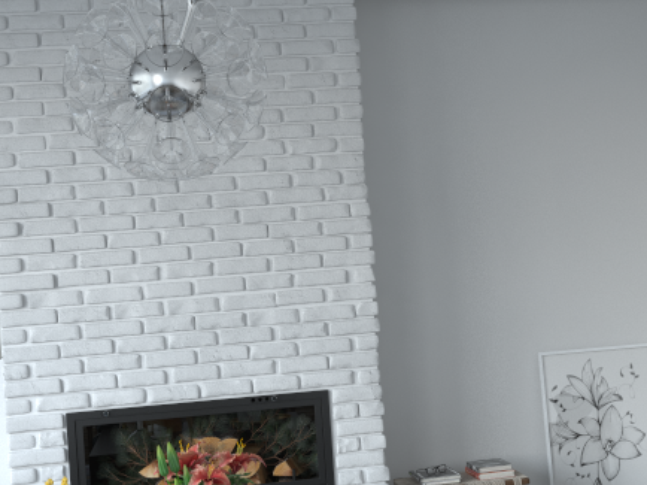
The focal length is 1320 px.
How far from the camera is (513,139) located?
268 inches

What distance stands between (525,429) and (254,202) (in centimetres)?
191

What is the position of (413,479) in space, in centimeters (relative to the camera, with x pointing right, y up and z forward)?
(44, -116, 645)

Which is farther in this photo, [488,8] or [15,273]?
[488,8]

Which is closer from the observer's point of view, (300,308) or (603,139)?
(300,308)

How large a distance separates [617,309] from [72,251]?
280 cm

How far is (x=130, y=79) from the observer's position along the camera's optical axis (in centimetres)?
370

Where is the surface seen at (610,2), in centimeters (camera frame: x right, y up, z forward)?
(151, 127, 687)

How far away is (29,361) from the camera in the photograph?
596cm

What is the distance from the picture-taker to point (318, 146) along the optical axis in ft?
20.0

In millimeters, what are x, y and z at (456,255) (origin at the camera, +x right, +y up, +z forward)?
(685, -69, 6758)

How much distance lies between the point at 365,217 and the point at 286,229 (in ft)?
1.21

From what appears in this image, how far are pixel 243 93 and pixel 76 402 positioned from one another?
275 cm

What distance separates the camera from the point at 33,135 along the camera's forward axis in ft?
19.6

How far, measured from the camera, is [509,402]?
266 inches

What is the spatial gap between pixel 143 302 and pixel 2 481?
124 cm

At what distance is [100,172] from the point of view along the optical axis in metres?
6.00

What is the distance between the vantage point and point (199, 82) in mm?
3701

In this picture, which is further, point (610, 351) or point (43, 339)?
point (610, 351)

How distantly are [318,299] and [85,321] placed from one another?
1029 mm

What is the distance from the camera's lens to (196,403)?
6021mm
